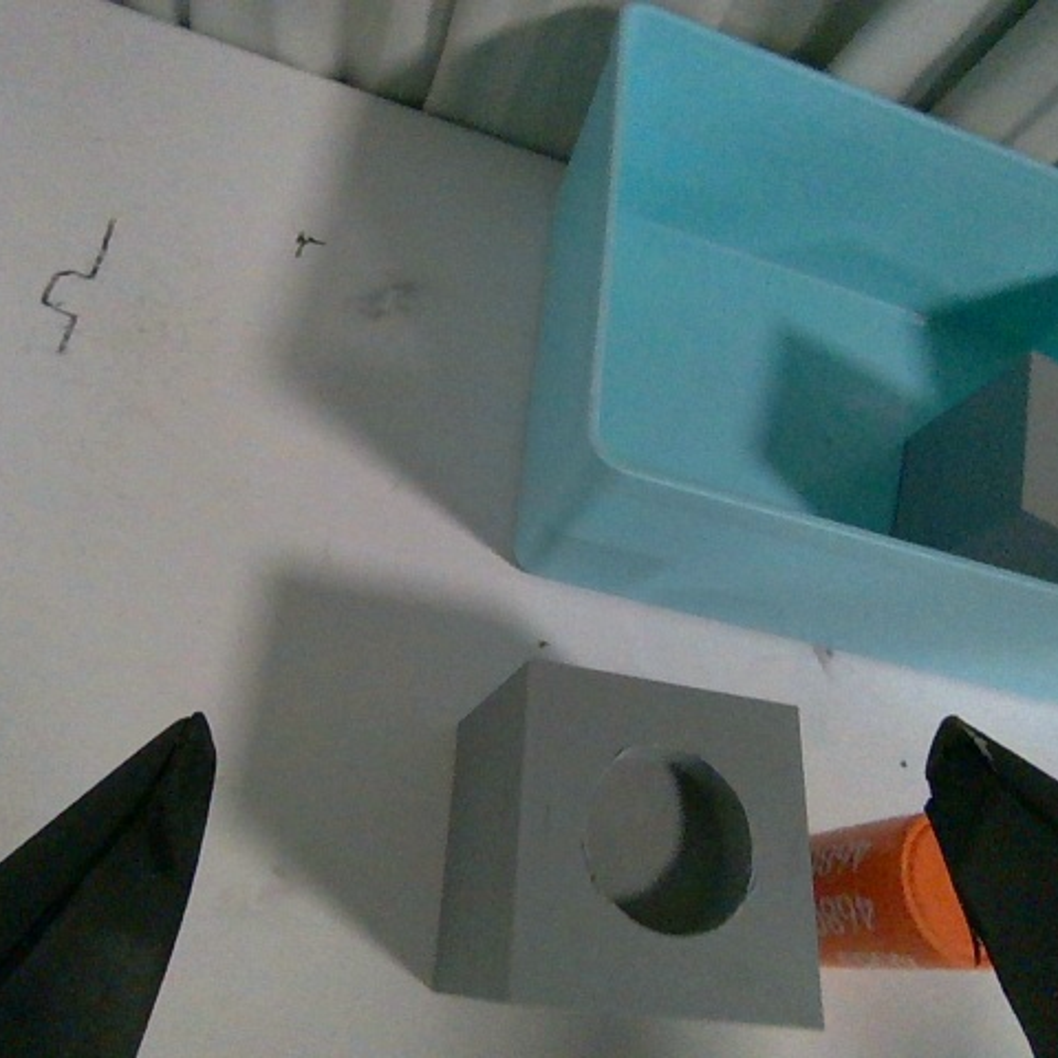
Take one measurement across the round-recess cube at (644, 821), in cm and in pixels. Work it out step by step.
Real size ≈ 8.7 cm
Edge pixels: (626, 1011), (658, 684)
Apparent size = √((658 − 626)² + (1011 − 684)²) = 329 px
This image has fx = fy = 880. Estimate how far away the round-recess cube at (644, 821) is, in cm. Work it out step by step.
Depth = focal length × real size / apparent size = 880 × 8.7 / 329 = 23.3 cm
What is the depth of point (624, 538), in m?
0.305
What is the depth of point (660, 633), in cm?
36.6
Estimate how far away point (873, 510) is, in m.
0.428
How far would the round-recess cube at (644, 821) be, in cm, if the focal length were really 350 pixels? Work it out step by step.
Depth = focal length × real size / apparent size = 350 × 8.7 / 329 = 9.3 cm
